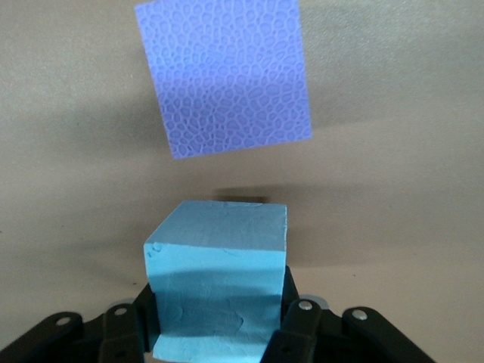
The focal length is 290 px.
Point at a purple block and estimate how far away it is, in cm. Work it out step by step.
Pixel: (225, 58)
Opposite edges: (154, 81), (303, 60)
Apparent size = sqrt((303 - 154)^2 + (81 - 60)^2) = 150 px
Physical size ≈ 8.7 cm
Distance from the camera = focal length * physical size / apparent size = 290 * 8.7 / 150 = 16.8 cm
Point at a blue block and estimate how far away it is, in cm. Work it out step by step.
Pixel: (215, 255)
Opposite edges: (149, 282), (283, 282)
Apparent size = 283 - 149 = 134 px
Physical size ≈ 6.0 cm
Distance from the camera = focal length * physical size / apparent size = 290 * 6.0 / 134 = 13.0 cm
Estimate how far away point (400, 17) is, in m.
0.152
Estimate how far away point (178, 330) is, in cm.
13.6
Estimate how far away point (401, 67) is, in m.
0.159
